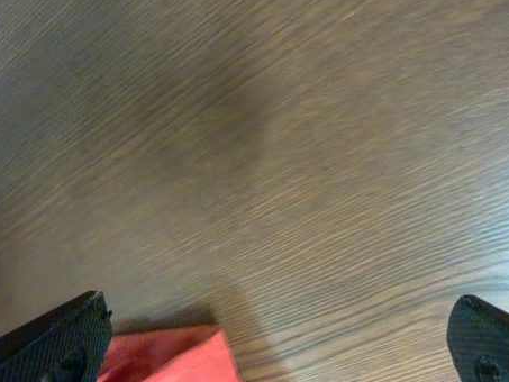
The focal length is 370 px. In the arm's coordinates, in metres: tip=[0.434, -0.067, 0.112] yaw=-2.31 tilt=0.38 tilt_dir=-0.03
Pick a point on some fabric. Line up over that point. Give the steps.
Fabric: pixel (181, 354)
Spot straight below the gripper: (332, 210)
Offset right in the picture ~ -0.098 m
Offset up in the picture ~ -0.104 m
Picture right, in the arm's axes = (cos(yaw), sin(yaw)) = (cos(-2.31), sin(-2.31)) = (-0.674, -0.739)
Picture up, in the arm's axes = (-sin(yaw), cos(yaw)) = (0.739, -0.674)
Move = offset right * picture right + offset up * picture up = -0.098 * (-0.674, -0.739) + (-0.104) * (0.739, -0.674) = (-0.011, 0.143) m
Goal = tip + move = (0.434, -0.067) + (-0.011, 0.143) = (0.423, 0.076) m
Length of the move = sqrt((-0.011)**2 + 0.143**2) = 0.143 m
Lined up before moving (within 0.02 m)? 0.143 >= 0.02, so no
